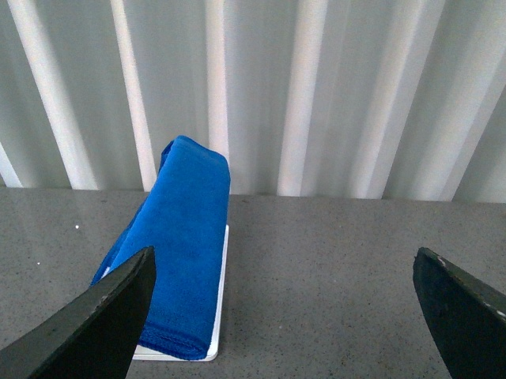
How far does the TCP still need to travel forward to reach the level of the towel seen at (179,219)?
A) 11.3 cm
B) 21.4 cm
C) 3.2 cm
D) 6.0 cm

B) 21.4 cm

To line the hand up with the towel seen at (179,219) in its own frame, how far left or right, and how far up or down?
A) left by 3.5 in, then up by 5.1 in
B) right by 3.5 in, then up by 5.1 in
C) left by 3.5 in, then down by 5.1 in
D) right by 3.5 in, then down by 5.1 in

C) left by 3.5 in, then down by 5.1 in

